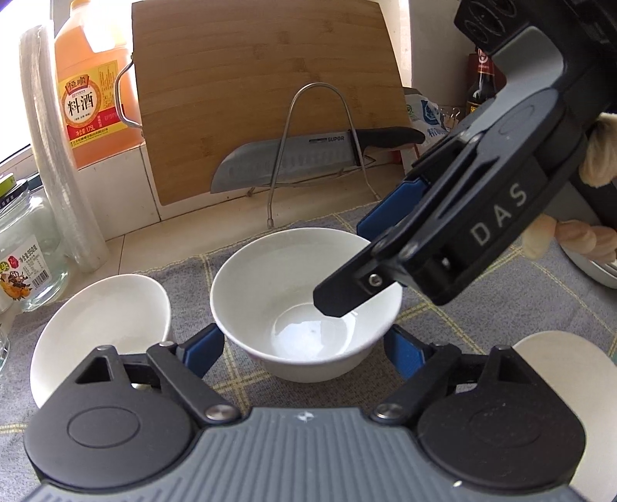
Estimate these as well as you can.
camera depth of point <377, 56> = 32.9 centimetres
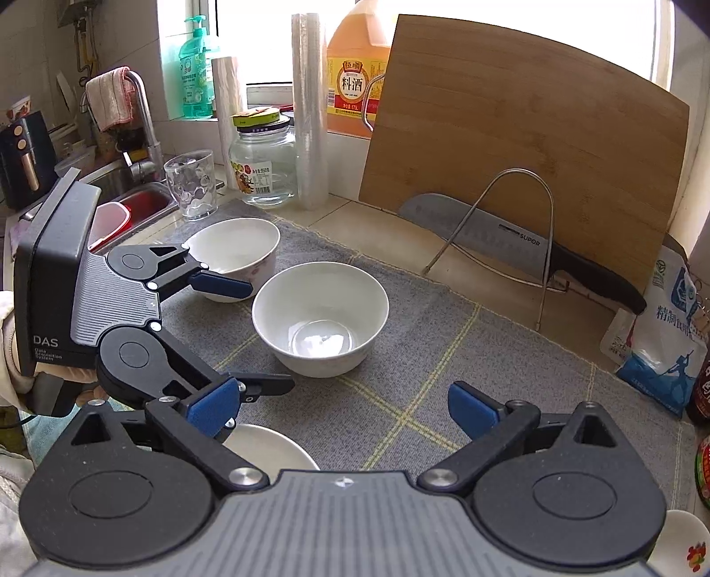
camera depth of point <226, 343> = 30.0 centimetres
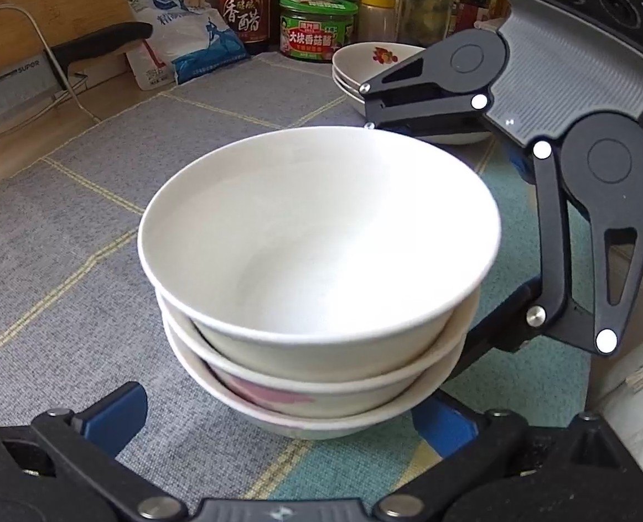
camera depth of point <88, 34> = 31.5 centimetres
